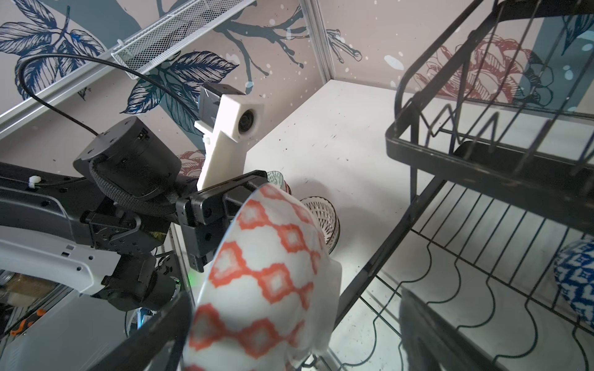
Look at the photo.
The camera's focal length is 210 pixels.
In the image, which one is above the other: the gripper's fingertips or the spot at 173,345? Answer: the gripper's fingertips
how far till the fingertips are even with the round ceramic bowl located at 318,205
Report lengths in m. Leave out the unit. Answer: 0.259
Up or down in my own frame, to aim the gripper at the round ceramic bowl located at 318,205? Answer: down
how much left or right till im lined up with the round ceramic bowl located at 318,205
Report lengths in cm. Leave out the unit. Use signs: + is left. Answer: -4.0
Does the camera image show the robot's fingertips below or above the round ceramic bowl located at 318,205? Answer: below
